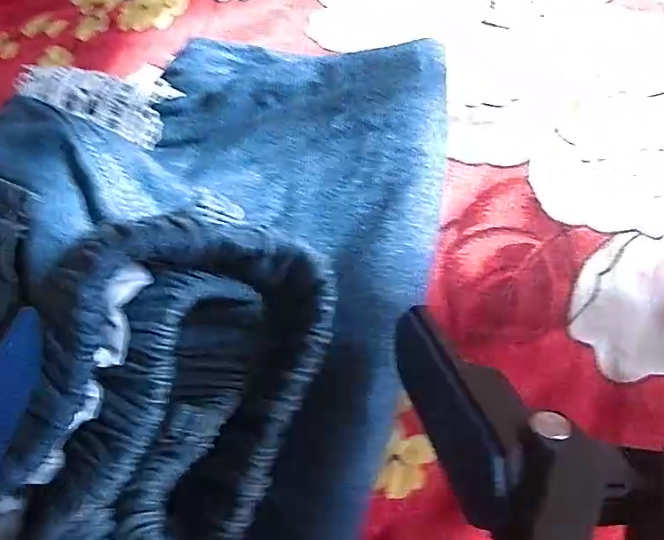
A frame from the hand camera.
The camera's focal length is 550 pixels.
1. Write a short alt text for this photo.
A dark gripper reaches towards blue denim clothing lying on a floral cloth.
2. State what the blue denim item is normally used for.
It is normally worn as clothing.
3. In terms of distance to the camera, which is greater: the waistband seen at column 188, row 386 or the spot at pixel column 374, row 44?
the spot at pixel column 374, row 44
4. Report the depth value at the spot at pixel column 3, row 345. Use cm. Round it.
9 cm
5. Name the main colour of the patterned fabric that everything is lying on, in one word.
Red
